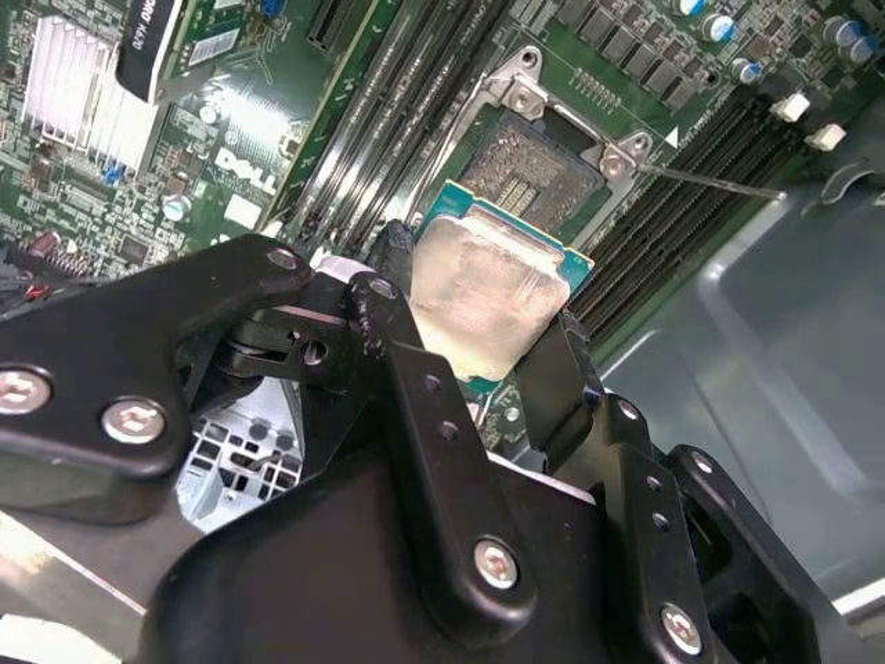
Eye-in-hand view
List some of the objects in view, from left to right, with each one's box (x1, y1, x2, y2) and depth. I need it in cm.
- green computer motherboard: [0, 0, 885, 340]; 21.2 cm
- silver heat sink: [24, 17, 160, 173]; 20.3 cm
- black RAM slot: [570, 91, 802, 346]; 23.7 cm
- blue cylindrical capacitor: [702, 14, 736, 43]; 18.6 cm
- blue cylindrical capacitor: [732, 58, 763, 84]; 19.4 cm
- blue cylindrical capacitor: [823, 17, 863, 48]; 18.9 cm

